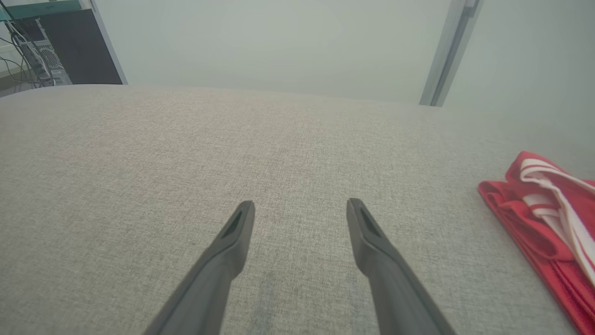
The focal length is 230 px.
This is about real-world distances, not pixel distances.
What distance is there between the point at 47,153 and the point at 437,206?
365 millimetres

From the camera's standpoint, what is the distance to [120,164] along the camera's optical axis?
205mm

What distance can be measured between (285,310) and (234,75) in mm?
726

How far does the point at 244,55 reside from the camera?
0.651m

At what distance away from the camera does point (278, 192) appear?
17.9cm

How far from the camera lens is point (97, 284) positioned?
0.130 m

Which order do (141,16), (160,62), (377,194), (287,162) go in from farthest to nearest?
(160,62) > (141,16) > (287,162) > (377,194)

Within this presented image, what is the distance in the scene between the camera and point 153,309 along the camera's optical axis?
0.121 meters

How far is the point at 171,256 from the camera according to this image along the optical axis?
0.463ft

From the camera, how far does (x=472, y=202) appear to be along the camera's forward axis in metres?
0.177

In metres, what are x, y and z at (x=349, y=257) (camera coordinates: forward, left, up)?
(0.140, -0.032, -0.043)

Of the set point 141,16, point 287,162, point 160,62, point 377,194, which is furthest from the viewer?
point 160,62

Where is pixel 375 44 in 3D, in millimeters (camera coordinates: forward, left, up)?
(570, -198, 360)

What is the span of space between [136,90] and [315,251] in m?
0.423

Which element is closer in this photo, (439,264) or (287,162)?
(439,264)

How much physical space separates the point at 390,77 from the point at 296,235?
618mm

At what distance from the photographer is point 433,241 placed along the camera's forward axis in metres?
0.150

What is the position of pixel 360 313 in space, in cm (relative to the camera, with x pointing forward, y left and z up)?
(11.9, -3.3, -6.6)

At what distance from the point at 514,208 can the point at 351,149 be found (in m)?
0.132

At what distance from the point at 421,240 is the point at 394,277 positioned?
0.099 metres

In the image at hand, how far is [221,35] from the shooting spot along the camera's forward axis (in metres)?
0.628

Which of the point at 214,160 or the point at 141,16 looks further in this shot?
the point at 141,16

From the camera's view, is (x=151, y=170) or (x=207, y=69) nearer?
(x=151, y=170)
